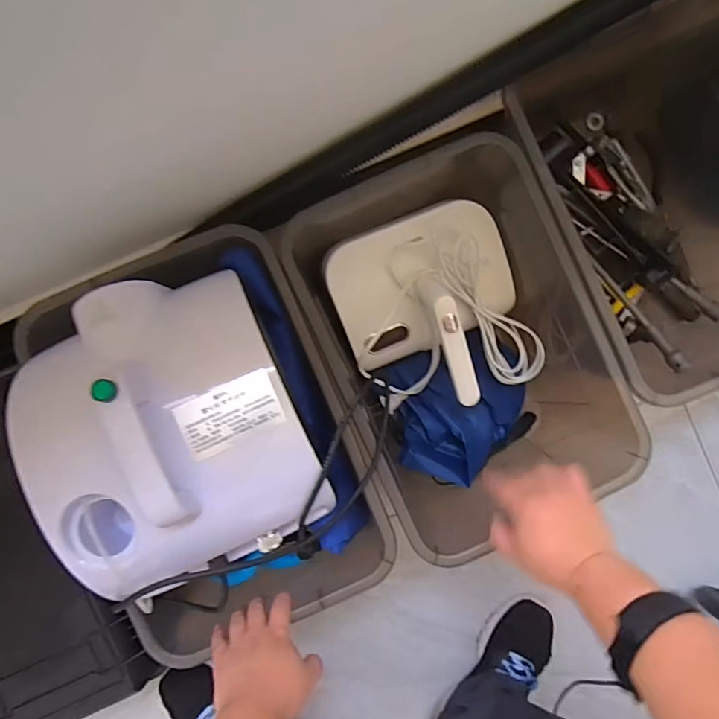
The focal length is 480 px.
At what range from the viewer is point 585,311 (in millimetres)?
552

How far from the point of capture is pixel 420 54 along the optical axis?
0.70 metres

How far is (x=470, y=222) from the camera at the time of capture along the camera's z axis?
61.9 centimetres

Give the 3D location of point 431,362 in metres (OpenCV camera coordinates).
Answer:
(0.107, 0.005, 0.710)

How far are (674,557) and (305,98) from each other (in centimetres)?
92.8

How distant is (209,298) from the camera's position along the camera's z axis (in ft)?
1.88

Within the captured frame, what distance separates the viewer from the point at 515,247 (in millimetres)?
634

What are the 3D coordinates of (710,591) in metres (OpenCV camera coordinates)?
(0.565, 0.373, 0.769)

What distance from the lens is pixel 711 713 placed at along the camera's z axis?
28.6cm

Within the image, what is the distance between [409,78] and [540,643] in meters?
0.89

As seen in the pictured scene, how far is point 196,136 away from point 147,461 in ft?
1.71

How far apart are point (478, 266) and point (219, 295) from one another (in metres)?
0.34

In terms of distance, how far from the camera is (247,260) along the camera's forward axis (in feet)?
1.74

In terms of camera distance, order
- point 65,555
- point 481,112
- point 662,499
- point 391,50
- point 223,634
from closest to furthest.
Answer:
point 65,555 → point 223,634 → point 481,112 → point 391,50 → point 662,499

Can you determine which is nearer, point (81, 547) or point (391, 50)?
point (81, 547)

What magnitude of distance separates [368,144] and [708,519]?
0.78 metres

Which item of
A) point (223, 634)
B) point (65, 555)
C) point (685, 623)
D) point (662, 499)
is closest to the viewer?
point (685, 623)

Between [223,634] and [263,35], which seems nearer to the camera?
[223,634]

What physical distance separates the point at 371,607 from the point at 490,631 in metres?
0.19

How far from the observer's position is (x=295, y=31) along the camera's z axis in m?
0.68

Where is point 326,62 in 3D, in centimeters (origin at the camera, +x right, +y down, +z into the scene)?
(-4.9, -44.0, 70.7)

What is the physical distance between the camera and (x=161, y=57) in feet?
2.06

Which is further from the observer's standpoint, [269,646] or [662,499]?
[662,499]
